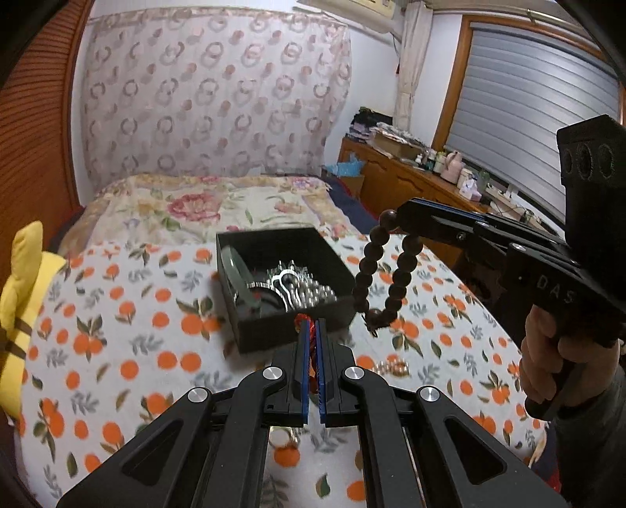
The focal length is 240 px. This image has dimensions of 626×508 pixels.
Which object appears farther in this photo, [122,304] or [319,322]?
[122,304]

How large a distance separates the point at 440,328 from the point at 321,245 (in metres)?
0.20

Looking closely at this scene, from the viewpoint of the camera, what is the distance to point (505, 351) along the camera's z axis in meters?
0.28

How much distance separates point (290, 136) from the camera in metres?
1.89

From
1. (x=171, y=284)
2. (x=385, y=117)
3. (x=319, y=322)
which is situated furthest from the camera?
(x=385, y=117)

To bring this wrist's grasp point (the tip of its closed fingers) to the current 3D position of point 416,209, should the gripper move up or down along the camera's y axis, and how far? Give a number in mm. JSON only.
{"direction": "up", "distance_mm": 65}

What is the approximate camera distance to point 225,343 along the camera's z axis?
21.7 centimetres

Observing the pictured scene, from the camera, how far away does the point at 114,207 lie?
2.482ft

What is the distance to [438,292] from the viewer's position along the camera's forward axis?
35.7 centimetres

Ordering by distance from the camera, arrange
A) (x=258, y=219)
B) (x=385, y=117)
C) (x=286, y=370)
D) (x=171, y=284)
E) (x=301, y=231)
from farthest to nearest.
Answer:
(x=385, y=117) > (x=258, y=219) > (x=301, y=231) > (x=171, y=284) > (x=286, y=370)

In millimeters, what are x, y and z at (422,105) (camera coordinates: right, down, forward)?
(981, -1439, 1631)

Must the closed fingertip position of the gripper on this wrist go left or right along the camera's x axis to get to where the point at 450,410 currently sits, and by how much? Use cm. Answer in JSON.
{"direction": "right", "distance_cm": 4.3}

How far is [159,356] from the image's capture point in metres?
0.18

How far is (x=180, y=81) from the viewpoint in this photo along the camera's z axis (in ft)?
3.95

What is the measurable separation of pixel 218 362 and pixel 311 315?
0.322 feet

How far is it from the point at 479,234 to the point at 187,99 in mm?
2058

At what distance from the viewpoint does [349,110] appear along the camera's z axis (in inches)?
75.51

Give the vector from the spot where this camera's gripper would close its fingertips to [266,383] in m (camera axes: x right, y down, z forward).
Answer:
(-0.015, 0.005, -0.057)

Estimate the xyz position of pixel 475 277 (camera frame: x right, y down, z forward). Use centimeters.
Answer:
(115.8, 8.2, 143.2)

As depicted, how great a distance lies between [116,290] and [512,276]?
1.164ft

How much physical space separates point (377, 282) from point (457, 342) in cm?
14.9

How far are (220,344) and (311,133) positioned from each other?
2126 millimetres

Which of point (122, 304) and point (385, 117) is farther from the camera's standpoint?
point (385, 117)

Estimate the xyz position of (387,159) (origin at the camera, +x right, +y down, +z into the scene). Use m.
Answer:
(0.575, -0.822, 1.657)

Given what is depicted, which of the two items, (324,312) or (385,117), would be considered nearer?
(324,312)

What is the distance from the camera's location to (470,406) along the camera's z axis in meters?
0.20

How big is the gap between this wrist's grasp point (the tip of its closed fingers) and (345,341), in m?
0.14
